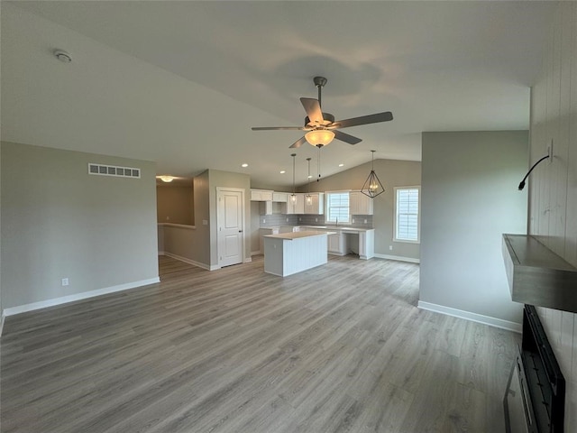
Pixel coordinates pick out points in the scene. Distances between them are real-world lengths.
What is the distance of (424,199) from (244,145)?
3513 millimetres

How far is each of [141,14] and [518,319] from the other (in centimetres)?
505

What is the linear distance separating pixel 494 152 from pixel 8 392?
5810mm

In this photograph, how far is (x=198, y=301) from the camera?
4.02 metres

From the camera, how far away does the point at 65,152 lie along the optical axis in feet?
13.1

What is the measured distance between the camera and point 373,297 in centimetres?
420

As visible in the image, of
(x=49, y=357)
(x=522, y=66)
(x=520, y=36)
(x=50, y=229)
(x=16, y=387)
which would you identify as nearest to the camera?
(x=520, y=36)

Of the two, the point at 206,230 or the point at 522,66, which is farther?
the point at 206,230

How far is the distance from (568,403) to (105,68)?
4.04 metres

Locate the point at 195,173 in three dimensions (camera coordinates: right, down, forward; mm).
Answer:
(-2466, -1132, 6270)

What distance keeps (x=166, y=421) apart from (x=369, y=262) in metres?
5.89

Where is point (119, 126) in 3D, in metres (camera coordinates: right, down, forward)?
(-2.56, -1.36, 3.60)

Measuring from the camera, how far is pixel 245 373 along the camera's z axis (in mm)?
2281

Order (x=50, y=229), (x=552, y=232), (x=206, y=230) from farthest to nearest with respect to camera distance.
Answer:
(x=206, y=230) > (x=50, y=229) > (x=552, y=232)

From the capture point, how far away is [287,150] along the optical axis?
5602 millimetres

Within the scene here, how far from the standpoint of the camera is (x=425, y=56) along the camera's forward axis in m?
1.76

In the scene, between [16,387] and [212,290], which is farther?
[212,290]

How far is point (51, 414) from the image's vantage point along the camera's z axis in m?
1.84

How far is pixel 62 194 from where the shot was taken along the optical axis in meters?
3.96

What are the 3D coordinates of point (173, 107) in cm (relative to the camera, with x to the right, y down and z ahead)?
(-161, -152, 331)

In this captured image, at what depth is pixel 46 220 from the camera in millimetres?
3799

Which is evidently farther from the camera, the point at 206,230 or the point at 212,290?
the point at 206,230

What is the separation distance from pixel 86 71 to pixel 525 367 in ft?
14.8
